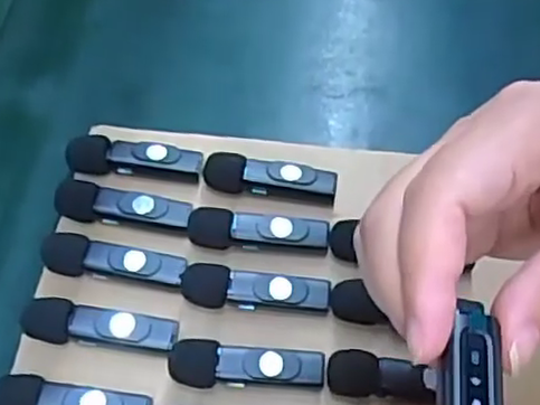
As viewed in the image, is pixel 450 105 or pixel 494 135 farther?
pixel 450 105

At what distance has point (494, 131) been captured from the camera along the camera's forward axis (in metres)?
0.199

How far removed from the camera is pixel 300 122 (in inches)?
15.30

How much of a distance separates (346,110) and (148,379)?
0.177 m

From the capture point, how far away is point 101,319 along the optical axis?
0.314 metres

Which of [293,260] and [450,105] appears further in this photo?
[450,105]

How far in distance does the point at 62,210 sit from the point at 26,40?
0.428 feet

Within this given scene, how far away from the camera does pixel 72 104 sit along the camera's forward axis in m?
0.396

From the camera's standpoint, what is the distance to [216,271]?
1.075ft

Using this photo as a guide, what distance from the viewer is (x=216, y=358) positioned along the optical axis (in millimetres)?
307

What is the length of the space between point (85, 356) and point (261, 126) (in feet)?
0.481

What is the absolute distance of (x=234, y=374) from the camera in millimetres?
305

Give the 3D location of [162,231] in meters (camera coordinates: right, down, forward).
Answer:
(-0.051, 0.013, 0.345)

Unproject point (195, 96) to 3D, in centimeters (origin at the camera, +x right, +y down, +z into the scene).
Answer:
(-4.1, -5.7, 39.6)

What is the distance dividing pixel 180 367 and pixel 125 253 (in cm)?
5.9

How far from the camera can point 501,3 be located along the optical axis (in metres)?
0.433

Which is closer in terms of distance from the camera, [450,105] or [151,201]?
[151,201]

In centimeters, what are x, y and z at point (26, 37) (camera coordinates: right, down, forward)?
(-14.2, -9.6, 42.7)

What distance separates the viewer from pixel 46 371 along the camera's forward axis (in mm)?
316

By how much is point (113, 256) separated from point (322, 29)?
0.186 meters

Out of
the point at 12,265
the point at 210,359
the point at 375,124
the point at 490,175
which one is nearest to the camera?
the point at 490,175

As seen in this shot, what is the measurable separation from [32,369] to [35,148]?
121 millimetres

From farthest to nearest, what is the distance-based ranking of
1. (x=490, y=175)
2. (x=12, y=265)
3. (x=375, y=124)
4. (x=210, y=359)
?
(x=375, y=124), (x=12, y=265), (x=210, y=359), (x=490, y=175)
